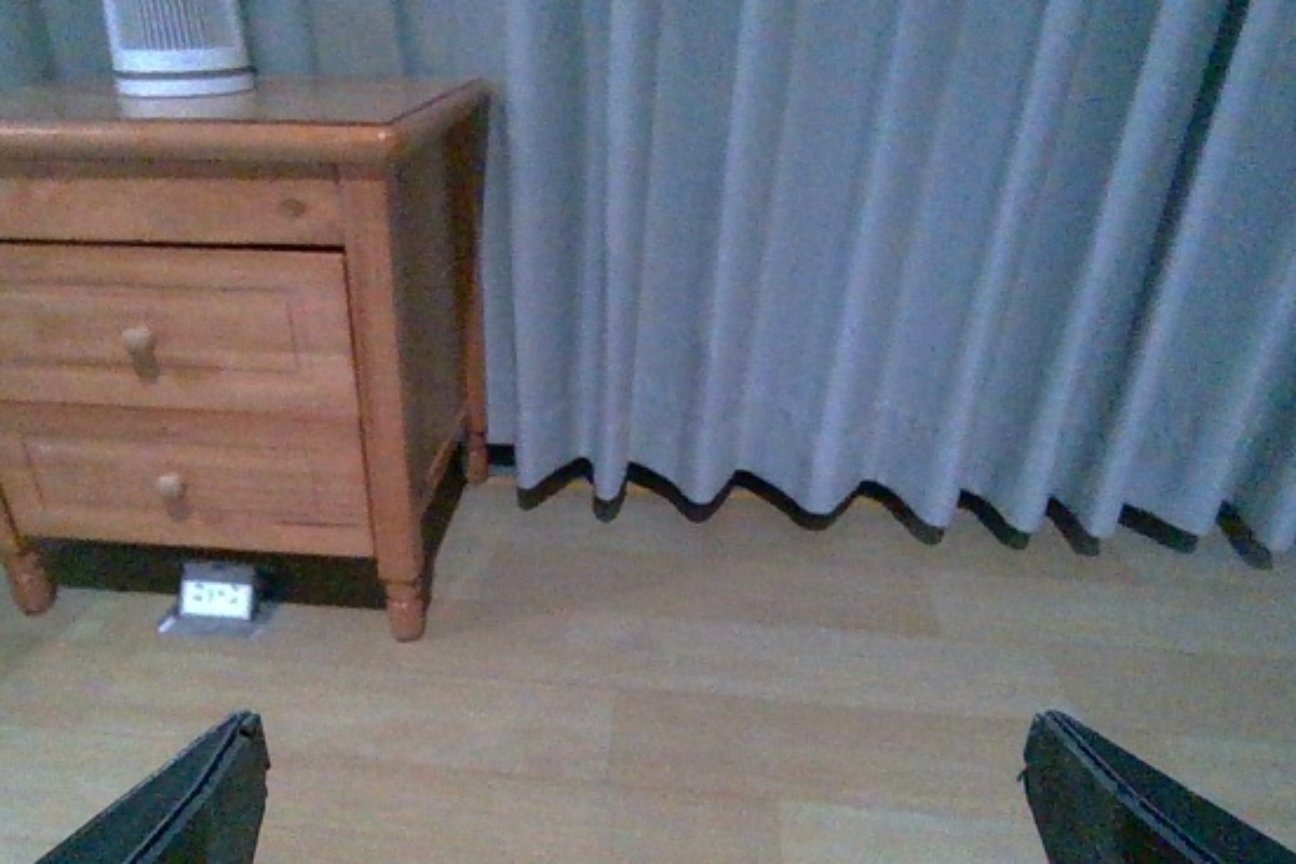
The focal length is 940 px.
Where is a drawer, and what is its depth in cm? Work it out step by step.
Position in the image: (76, 325)
Endpoints: (135, 404), (141, 247)
Size in pixels = sqrt((141 - 135)**2 + (404 - 247)**2) = 157 px
Actual size ~ 14.0 cm
Depth = focal length * actual size / size in pixels = 940 * 14.0 / 157 = 83.8 cm
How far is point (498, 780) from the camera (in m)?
0.821
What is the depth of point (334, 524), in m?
0.879
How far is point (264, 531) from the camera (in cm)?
89.2
